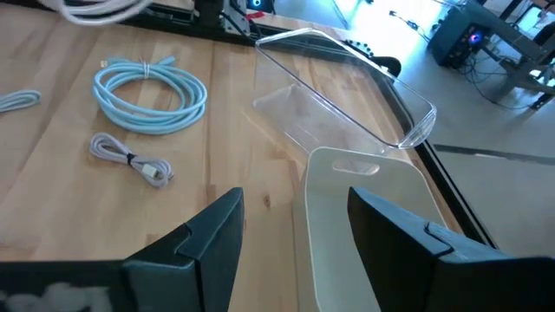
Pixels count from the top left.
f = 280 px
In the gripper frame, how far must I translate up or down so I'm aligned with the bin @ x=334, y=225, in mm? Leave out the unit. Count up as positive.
-140
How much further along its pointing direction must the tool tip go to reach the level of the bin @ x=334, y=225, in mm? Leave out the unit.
189
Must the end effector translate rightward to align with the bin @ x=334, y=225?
Yes
